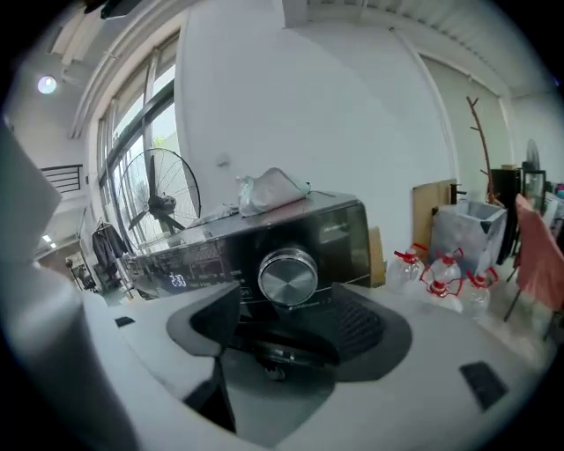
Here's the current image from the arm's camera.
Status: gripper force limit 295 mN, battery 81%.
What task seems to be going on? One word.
Laundry
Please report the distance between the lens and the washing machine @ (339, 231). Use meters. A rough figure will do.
0.15 m
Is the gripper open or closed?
It's open
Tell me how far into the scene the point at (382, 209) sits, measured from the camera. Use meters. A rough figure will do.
0.96 m
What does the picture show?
A gripper faces a dark appliance panel with a round silver dial, in a white-walled room with a black fan by tall windows and clear plastic bottles on the right.
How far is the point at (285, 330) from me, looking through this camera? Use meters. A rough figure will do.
0.18 m
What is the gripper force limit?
295 mN
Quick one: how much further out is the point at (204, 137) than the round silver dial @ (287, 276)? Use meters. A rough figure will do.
0.79 m
